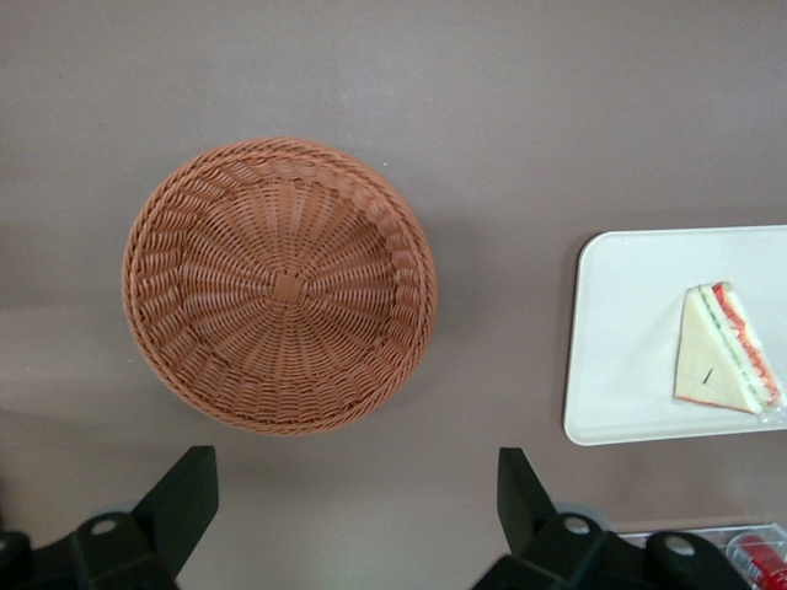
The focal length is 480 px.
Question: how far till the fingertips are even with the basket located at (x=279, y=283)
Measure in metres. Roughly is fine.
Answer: 0.33 metres

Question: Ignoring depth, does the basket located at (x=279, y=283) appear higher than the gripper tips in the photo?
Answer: yes

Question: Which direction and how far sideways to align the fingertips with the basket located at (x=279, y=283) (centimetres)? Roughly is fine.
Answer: 10 centimetres to the left

